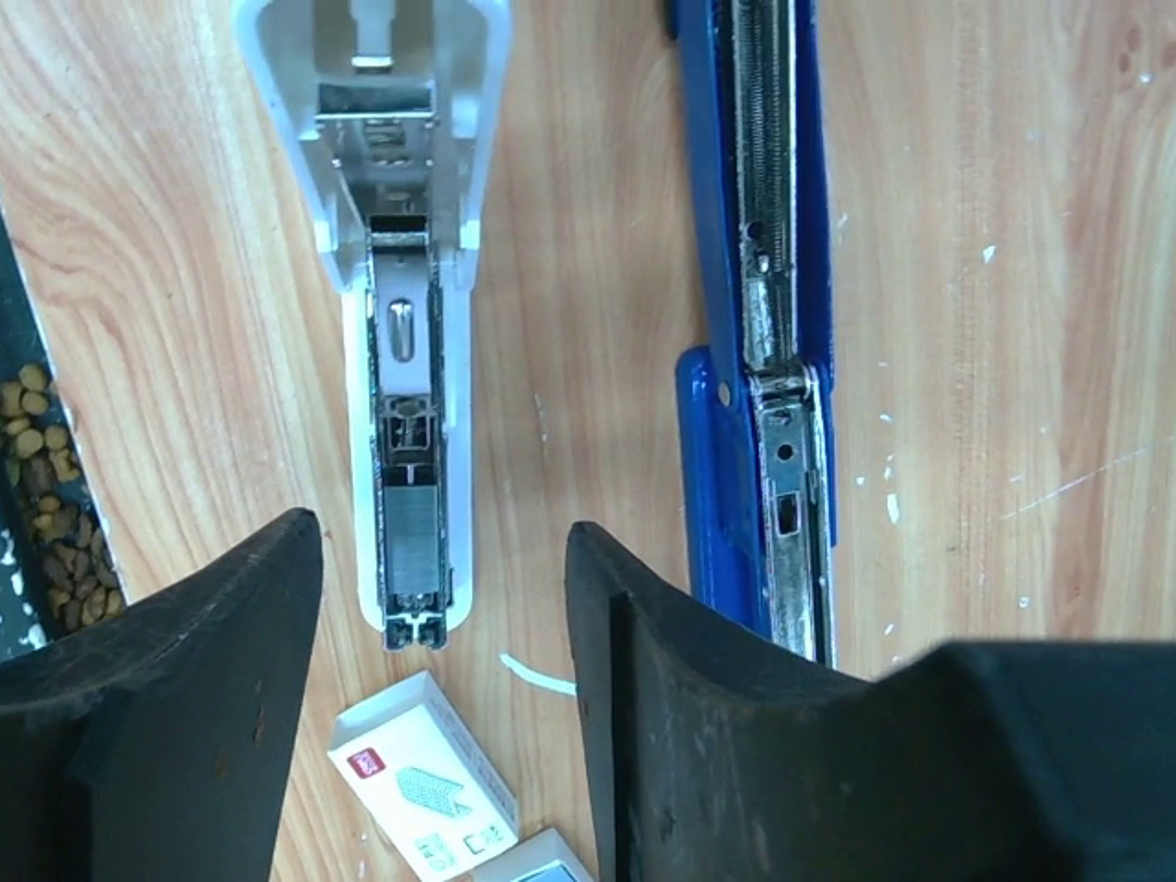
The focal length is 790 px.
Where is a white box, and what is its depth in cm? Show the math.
Position in the image: (407, 754)
Edge pixels: (374, 816), (477, 745)
Apparent size = sqrt((477 - 374)^2 + (816 - 745)^2) = 125 px
Actual size: about 3.4 cm
Distance from the camera = focal length * actual size / apparent size = 790 * 3.4 / 125 = 21.5 cm
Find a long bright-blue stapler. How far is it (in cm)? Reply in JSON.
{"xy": [752, 377], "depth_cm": 17.6}
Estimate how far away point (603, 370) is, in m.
0.200
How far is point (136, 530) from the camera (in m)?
0.205
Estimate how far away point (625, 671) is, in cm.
9.1
